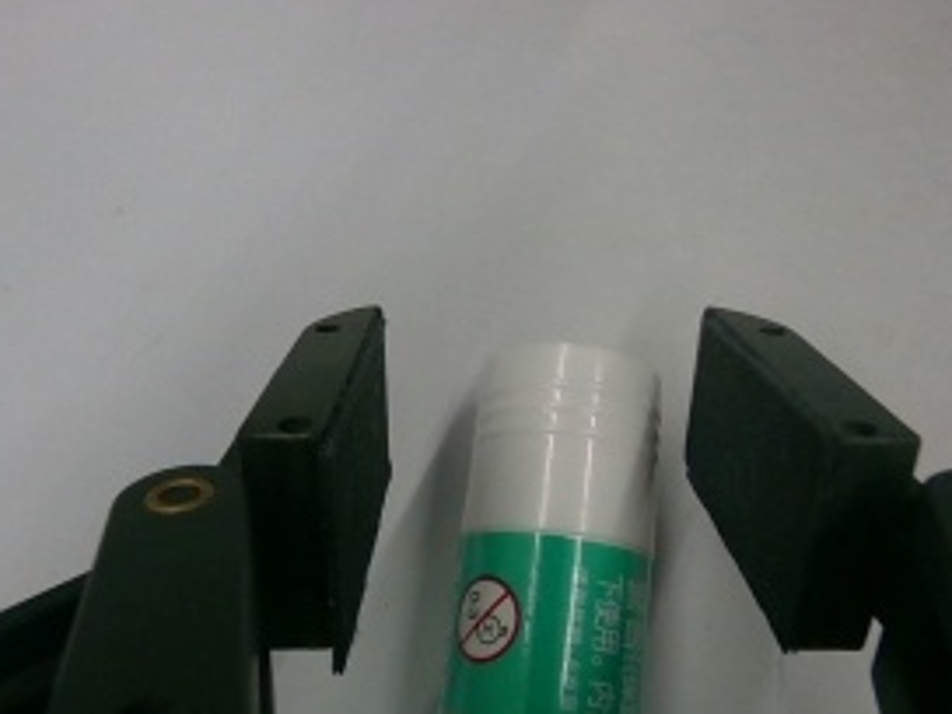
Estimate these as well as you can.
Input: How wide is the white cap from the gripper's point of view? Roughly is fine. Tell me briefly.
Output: Somewhere near 1in.
